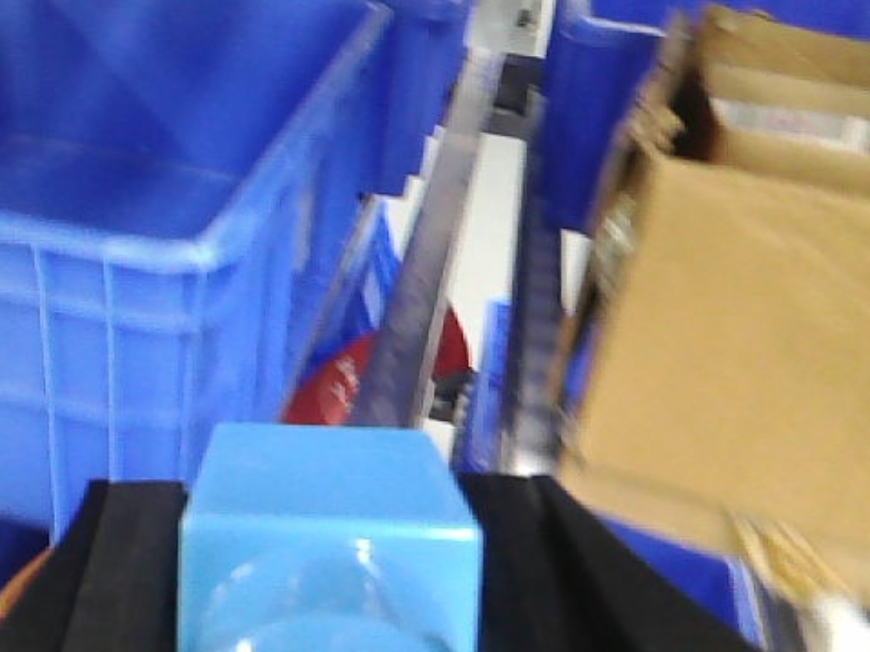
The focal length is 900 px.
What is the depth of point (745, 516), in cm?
44.3
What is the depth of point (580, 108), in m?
0.709
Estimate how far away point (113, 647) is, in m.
0.082
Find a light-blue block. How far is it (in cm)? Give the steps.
Position in the image: (309, 520)
Opposite edges: (182, 549), (482, 550)
Apparent span = sqrt((482 - 182)^2 + (550 - 549)^2) = 300 px
Real span: about 3.0 cm
Distance from the camera = focal length * real span / apparent span = 900 * 3.0 / 300 = 9.0 cm
